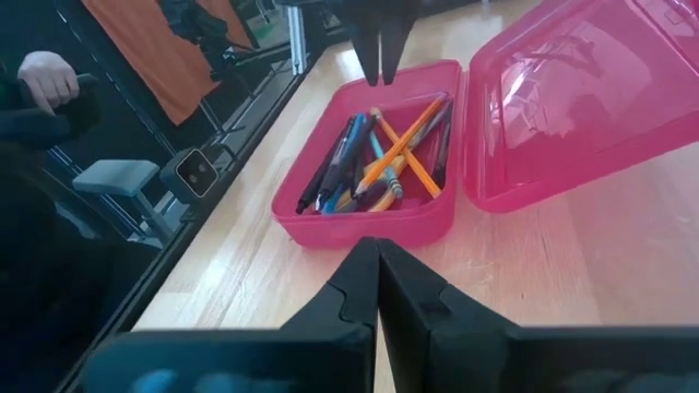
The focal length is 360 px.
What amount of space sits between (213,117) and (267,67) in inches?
66.77

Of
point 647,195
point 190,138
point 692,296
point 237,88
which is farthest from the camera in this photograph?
point 237,88

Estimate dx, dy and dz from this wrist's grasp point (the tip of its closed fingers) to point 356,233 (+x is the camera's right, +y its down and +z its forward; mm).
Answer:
(-5, 6, 133)

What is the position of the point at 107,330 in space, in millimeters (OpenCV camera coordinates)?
(-198, 110, 288)

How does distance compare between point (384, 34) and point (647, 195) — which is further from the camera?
point (384, 34)

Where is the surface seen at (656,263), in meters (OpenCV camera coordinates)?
(0.158, 0.034, 0.178)

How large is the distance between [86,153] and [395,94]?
1.70m

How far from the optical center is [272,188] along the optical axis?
0.37 meters

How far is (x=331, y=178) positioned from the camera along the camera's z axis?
29.7 centimetres

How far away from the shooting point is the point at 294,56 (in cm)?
61.4

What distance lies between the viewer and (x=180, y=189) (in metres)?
0.36

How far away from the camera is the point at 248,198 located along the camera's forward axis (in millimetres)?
370

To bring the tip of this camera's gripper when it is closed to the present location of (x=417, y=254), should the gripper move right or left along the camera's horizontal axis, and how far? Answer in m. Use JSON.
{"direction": "right", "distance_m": 0.036}

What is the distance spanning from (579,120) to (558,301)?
10.7 centimetres

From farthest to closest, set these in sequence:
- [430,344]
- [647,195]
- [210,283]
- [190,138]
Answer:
[190,138] > [210,283] > [647,195] > [430,344]

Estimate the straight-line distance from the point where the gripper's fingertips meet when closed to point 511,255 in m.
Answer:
0.14

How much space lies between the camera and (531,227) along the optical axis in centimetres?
22.2

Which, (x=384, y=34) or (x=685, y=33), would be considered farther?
(x=384, y=34)

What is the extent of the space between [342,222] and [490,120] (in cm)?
14.4

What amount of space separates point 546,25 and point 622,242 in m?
0.20

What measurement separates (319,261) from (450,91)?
0.721 ft

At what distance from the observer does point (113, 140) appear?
167.1 cm

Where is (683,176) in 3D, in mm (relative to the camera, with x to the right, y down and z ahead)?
(202, -12, 210)

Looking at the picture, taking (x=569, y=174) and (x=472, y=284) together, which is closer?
(x=569, y=174)

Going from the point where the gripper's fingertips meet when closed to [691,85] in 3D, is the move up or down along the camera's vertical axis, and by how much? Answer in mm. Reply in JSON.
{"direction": "up", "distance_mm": 70}

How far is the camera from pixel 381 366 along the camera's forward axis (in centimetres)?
18.9

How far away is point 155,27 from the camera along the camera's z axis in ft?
6.24
